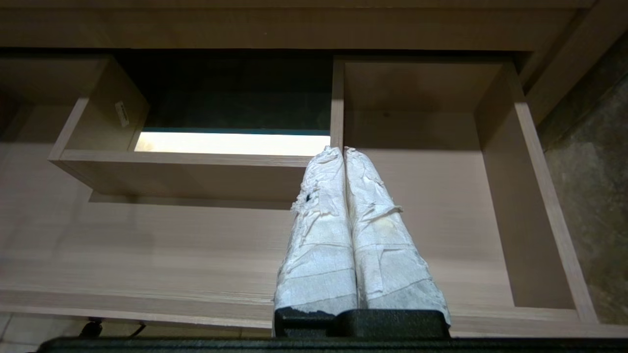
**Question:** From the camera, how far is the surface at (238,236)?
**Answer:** 0.480 m

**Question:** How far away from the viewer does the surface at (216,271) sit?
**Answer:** 0.458 m

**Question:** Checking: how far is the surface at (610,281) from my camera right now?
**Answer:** 0.406 m

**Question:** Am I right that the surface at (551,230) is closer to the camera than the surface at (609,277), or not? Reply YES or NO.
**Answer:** YES

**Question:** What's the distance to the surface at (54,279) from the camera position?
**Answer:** 0.463 m

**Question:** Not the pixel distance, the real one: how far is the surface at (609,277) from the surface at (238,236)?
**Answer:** 0.506 m

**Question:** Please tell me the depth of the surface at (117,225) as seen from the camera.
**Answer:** 0.496 m

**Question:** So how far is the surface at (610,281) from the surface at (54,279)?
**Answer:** 0.769 m

